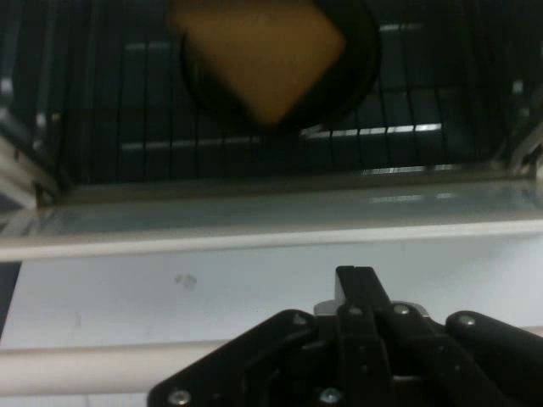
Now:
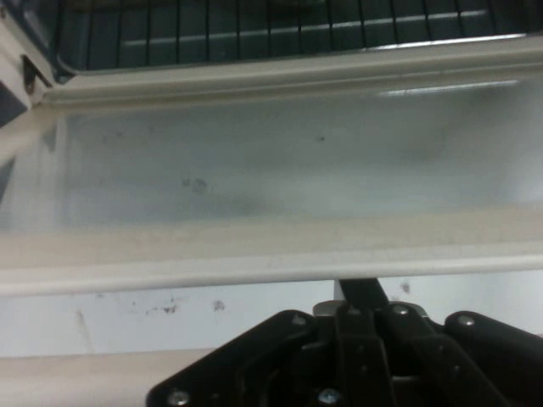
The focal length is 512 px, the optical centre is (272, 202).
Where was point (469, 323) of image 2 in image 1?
on the gripper
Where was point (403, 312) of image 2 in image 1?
on the gripper
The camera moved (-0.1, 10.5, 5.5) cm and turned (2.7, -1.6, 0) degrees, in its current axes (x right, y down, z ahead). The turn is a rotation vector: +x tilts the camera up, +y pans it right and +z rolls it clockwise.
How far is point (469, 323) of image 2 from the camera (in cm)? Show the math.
In image 1: it moves with the camera, so can't triangulate
Depth by eye ≈ 13.3 cm
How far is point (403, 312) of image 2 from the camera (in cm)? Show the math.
In image 1: it moves with the camera, so can't triangulate
Depth by eye ≈ 13.8 cm
